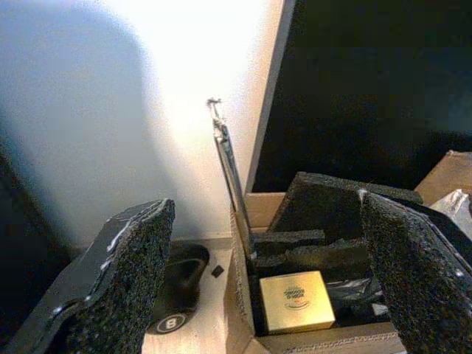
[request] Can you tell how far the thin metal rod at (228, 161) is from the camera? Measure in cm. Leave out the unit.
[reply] 38.1
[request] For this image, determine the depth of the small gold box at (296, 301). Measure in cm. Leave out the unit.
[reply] 42.2
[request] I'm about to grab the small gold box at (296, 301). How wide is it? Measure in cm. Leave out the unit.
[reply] 9.5
